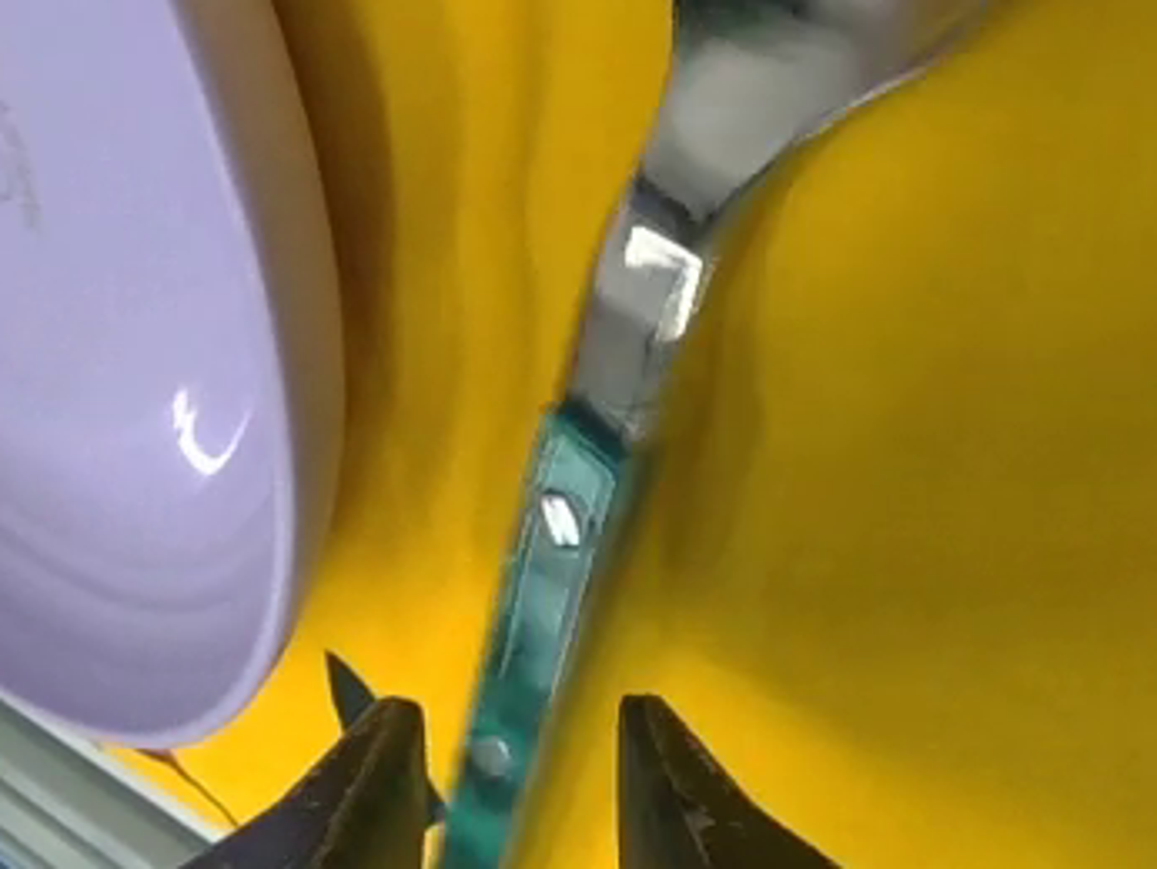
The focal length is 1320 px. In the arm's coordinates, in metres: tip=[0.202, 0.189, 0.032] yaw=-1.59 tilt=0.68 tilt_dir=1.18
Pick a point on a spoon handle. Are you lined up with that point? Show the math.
Spoon handle: at (586, 469)
Where the gripper would land if lowered vertically: (555, 690)
Gap right in the image ≈ 0.003 m
Gap up in the image ≈ 0.032 m
Image right, in the arm's axes = (cos(yaw), sin(yaw)) = (cos(-1.59), sin(-1.59)) = (-0.019, -1.000)
Image up, in the arm's axes = (-sin(yaw), cos(yaw)) = (1.000, -0.019)
Move = gap right × image right + gap up × image up = 0.003 × (-0.019, -1.000) + 0.032 × (1.000, -0.019) = (0.032, -0.004) m
New position = tip + move = (0.202, 0.189) + (0.032, -0.004) = (0.234, 0.185) m
Length of the move = √(0.032² + (-0.004)²) = 0.032 m
Lined up (within 0.02 m)? 0.032 ≥ 0.02, so no
